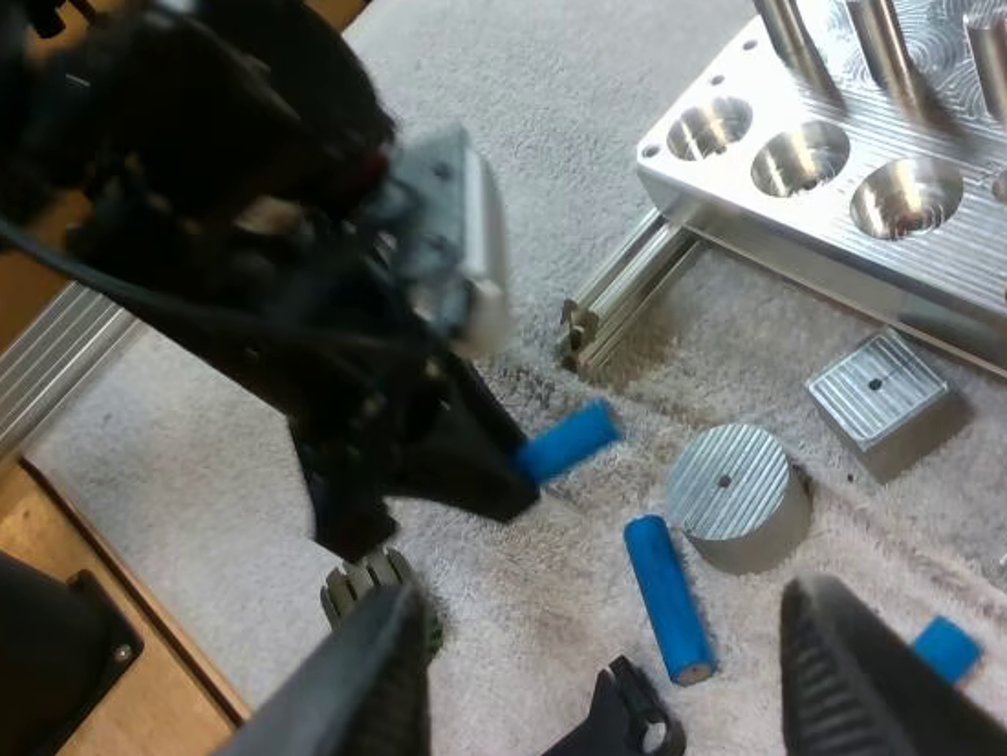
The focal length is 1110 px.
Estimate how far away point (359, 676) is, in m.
0.088
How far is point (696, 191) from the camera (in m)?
0.474
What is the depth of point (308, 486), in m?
0.362
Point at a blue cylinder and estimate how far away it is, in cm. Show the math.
Position in the image: (667, 595)
Endpoints: (639, 519), (696, 682)
Span in pixels = sqrt((696 - 639)**2 + (682 - 519)**2) = 173 px
Physical span ~ 6.5 cm
Depth = focal length * physical span / span in pixels = 1110 * 6.5 / 173 = 41.7 cm
